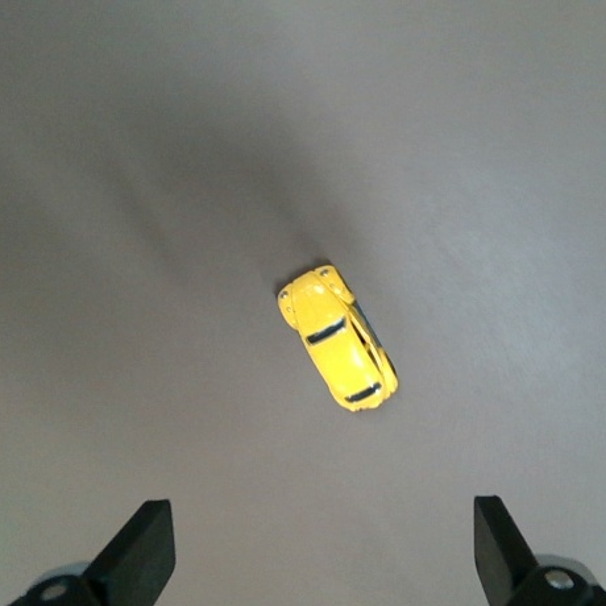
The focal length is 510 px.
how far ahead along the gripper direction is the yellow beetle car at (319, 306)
6.6 in or so.

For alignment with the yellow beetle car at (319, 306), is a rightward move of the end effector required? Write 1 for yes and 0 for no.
0

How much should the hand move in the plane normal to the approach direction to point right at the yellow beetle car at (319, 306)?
The gripper should go 0.5 in left and 1.9 in up.

